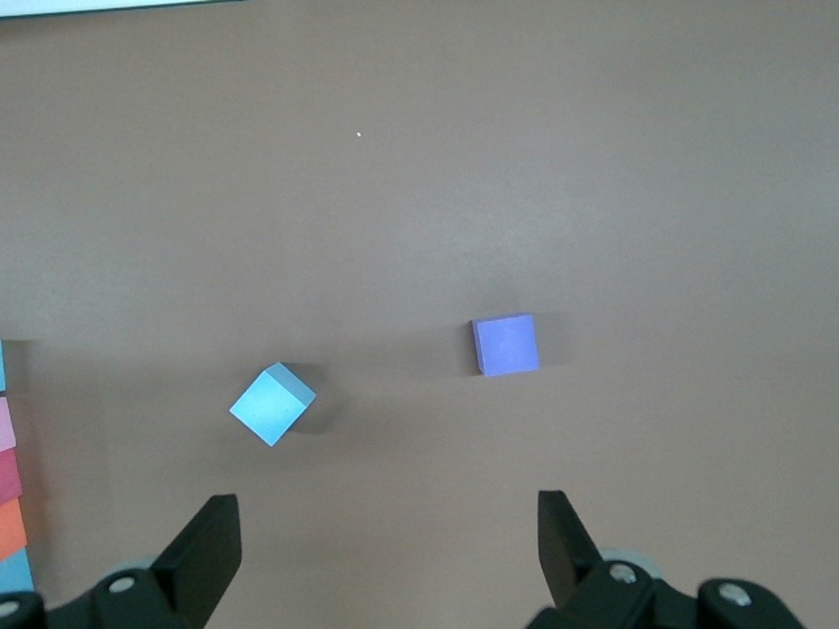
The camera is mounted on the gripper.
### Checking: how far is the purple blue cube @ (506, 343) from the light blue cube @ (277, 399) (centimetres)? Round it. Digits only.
25

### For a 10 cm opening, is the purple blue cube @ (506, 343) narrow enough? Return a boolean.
True

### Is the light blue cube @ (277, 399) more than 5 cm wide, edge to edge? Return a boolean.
True

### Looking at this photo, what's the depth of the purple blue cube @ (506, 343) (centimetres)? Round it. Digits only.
54

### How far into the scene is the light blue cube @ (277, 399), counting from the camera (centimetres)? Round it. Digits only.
54

